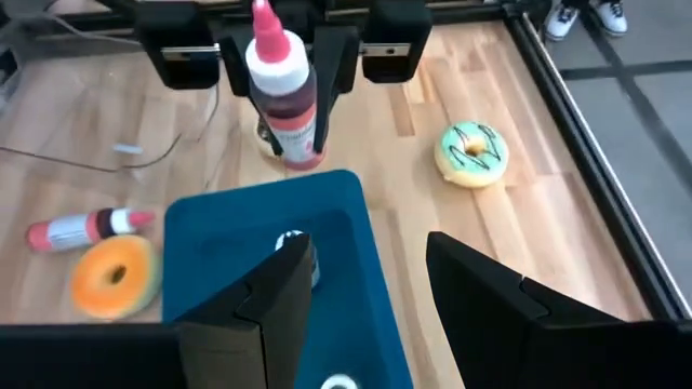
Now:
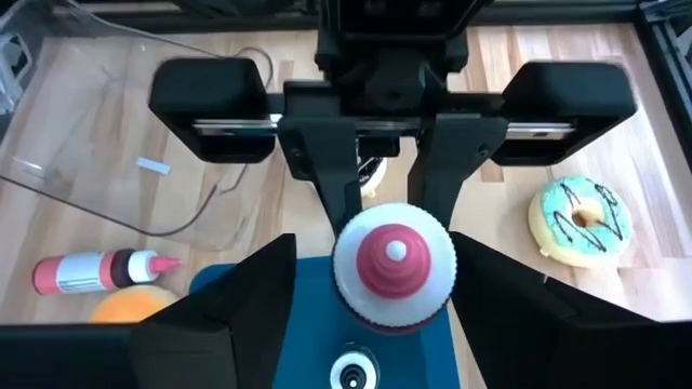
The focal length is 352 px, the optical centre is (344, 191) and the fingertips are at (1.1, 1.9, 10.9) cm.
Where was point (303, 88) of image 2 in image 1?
[234, 18]
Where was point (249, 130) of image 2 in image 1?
[200, 53]
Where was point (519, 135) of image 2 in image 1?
[376, 52]
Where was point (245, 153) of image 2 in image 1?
[199, 82]
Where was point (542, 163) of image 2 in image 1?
[400, 81]
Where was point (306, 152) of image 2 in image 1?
[239, 60]
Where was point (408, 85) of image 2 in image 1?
[298, 12]
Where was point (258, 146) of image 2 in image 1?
[208, 77]
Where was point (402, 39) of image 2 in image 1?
out of view
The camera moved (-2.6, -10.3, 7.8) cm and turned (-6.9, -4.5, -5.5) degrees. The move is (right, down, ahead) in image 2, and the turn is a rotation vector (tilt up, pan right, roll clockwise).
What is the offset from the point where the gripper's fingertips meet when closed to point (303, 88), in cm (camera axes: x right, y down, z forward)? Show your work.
Same point in image 1: (234, 18)
Lens distortion: small
Corrected for the turn = (234, 18) rotated by (6.9, 4.5, 5.5) degrees = (277, -43)
Disparity in y = -43 - 88 = -131 px
Pixels from centre = -43 - 191 = -234 px
Depth = (focal length × move down - pixels from centre × move ahead) / disparity = (352 × (-10.3) - (-234) × 7.8) / (-131) = (-3625.6 - (-1825.2)) / (-131) = -1800.4 / (-131) = 13.7 cm
Right of the camera = (x - centre x) × depth / focal length = (303 - 344) × 13.7 / 352 = -1.6 cm
Down from the camera = (y - centre y) × depth / focal length = (88 - 191) × 13.7 / 352 = -4.0 cm
From the fingertips = (right, down, depth) - fingertips = (-1.6, -4.0, 13.7) - (1.1, 1.9, 10.9) = (-2.7, -5.9, 2.8) cm
Between the fingers? no
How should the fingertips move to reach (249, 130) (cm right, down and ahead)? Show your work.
Same point in image 1: (200, 53)
Lens distortion: small
Corrected for the turn = (200, 53) rotated by (6.9, 4.5, 5.5) degrees = (240, -6)
Disparity in y = -6 - 130 = -136 px
Pixels from centre = -6 - 191 = -197 px
Depth = (focal length × move down - pixels from centre × move ahead) / disparity = (352 × (-10.3) - (-197) × 7.8) / (-136) = (-3625.6 - (-1536.6)) / (-136) = -2089 / (-136) = 15.4 cm
Right of the camera = (x - centre x) × depth / focal length = (249 - 344) × 15.4 / 352 = -4.2 cm
Down from the camera = (y - centre y) × depth / focal length = (130 - 191) × 15.4 / 352 = -2.7 cm
From the fingertips = (right, down, depth) - fingertips = (-4.2, -2.7, 15.4) - (1.1, 1.9, 10.9) = (-5.3, -4.6, 4.5) cm
Between the fingers? no
